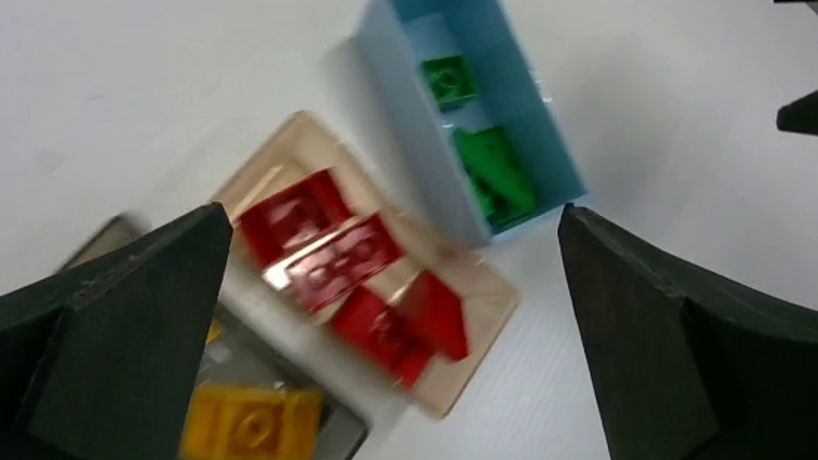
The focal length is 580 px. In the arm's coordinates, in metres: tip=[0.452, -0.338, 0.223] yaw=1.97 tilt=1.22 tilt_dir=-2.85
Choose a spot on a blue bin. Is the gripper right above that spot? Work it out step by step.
Blue bin: at (410, 123)
Going straight down, the gripper lands at: (309, 290)
Error right in the image: about 0.056 m
Error up in the image: about 0.101 m
Image right, in the arm's axes = (cos(yaw), sin(yaw)) = (cos(1.97), sin(1.97)) = (-0.389, 0.921)
Image up, in the arm's axes = (-sin(yaw), cos(yaw)) = (-0.921, -0.389)
Move = error right * image right + error up * image up = 0.056 * (-0.389, 0.921) + 0.101 * (-0.921, -0.389) = (-0.115, 0.012) m
New position = tip + move = (0.452, -0.338) + (-0.115, 0.012) = (0.337, -0.326) m
Distance to move = sqrt((-0.115)^2 + 0.012^2) = 0.116 m
Lined up (within 0.02 m)? 0.116 >= 0.02, so no
